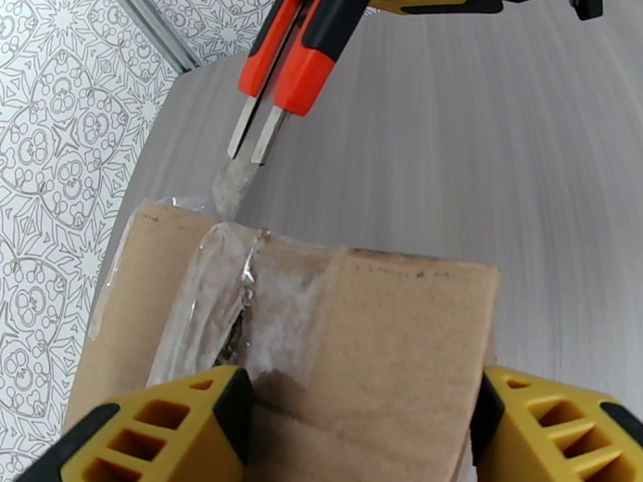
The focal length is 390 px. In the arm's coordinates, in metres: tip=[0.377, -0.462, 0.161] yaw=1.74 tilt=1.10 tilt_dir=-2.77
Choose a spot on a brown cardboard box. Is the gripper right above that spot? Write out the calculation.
Brown cardboard box: pixel (379, 417)
Where the gripper would land: (363, 392)
Error right in the picture ≈ 0.008 m
Error up in the picture ≈ -0.007 m
Picture right, in the arm's axes = (cos(yaw), sin(yaw)) = (cos(1.74), sin(1.74)) = (-0.168, 0.986)
Picture up, in the arm's axes = (-sin(yaw), cos(yaw)) = (-0.986, -0.168)
Move = error right · picture right + error up · picture up = 0.008 · (-0.168, 0.986) + (-0.007) · (-0.986, -0.168) = (0.006, 0.009) m
Target = tip + move = (0.377, -0.462) + (0.006, 0.009) = (0.383, -0.453) m
Length of the move = √(0.006² + 0.009²) = 0.011 m
Lined up (within 0.02 m)? 0.011 < 0.02, so yes
